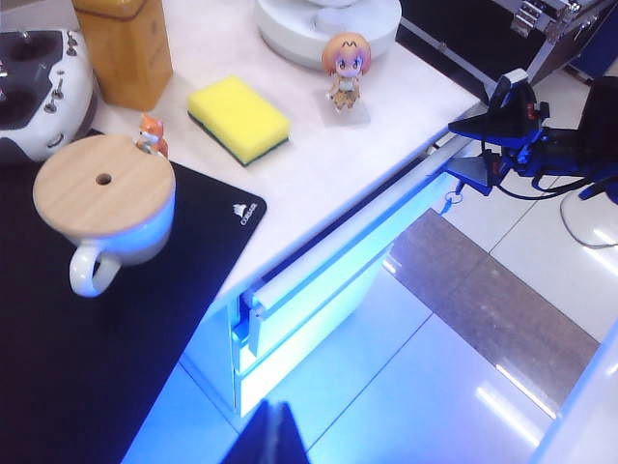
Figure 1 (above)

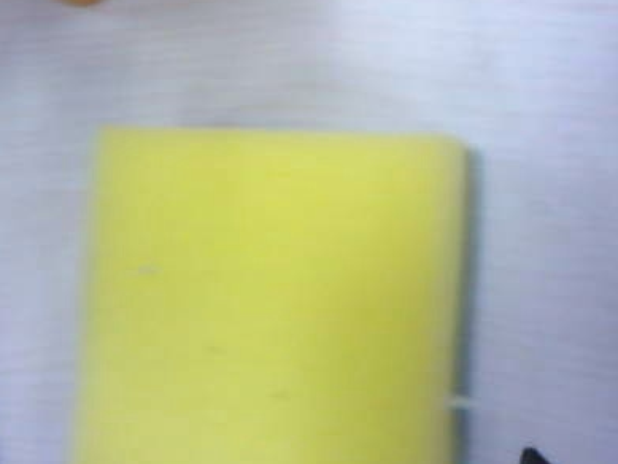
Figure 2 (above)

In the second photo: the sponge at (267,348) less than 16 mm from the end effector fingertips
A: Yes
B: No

B

